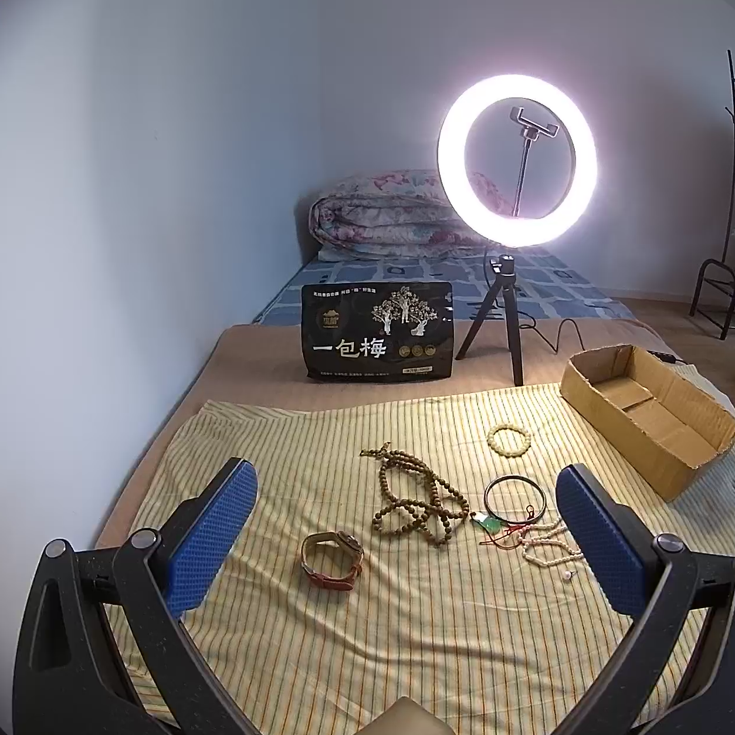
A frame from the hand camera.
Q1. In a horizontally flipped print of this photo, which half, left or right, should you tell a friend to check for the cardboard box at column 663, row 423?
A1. left

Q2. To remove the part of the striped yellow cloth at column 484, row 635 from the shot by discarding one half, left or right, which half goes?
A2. right

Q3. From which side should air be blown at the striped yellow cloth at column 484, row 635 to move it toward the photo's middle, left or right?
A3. right

